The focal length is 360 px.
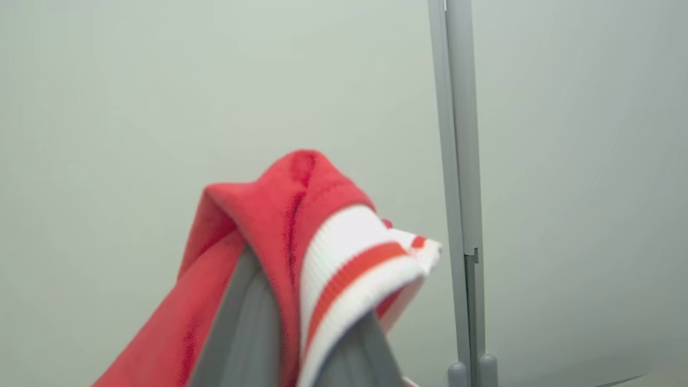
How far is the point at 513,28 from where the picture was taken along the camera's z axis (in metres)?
0.629

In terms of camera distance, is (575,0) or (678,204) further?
(678,204)

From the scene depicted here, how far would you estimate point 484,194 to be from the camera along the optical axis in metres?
0.717

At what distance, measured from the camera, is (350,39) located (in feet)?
1.898

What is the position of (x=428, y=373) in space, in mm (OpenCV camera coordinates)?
(179, 385, 818)

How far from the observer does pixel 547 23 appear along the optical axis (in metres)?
0.639

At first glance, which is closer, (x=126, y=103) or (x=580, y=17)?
(x=126, y=103)

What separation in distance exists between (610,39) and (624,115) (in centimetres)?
15.1

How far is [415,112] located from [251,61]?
0.295 metres

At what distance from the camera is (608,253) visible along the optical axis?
818mm

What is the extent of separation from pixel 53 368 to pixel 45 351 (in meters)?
0.039

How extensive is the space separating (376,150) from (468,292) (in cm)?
37.2

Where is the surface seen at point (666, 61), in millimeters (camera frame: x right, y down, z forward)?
(612, -252, 708)

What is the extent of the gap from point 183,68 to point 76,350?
22.31 inches

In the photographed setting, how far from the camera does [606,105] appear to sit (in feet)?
2.333

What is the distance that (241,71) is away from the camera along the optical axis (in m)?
0.556

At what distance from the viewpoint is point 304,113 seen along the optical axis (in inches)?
23.59

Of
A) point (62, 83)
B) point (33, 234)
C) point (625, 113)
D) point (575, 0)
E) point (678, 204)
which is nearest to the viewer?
point (62, 83)

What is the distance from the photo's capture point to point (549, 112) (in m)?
0.692

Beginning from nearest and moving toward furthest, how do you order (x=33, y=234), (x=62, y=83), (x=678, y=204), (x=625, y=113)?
(x=62, y=83) → (x=33, y=234) → (x=625, y=113) → (x=678, y=204)

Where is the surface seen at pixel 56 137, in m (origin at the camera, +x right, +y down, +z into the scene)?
(-0.464, -0.089, 0.520)

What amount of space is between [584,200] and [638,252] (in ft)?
0.662

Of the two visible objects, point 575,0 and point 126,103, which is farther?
point 575,0
